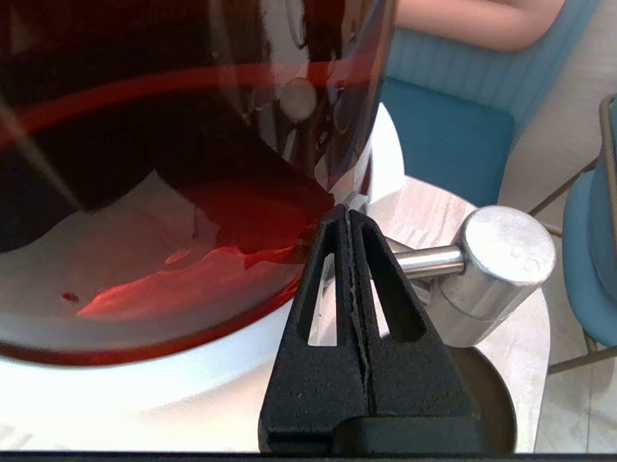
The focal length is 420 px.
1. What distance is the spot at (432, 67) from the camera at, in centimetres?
Maybe 101 cm.
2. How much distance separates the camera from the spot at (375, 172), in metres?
Roughly 0.17 m from the viewpoint.
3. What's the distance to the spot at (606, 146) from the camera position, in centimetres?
83 cm or so.
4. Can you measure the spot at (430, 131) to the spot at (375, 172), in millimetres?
My estimate is 843 mm.
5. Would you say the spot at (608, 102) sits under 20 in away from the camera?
nope
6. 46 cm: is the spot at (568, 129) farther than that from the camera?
yep
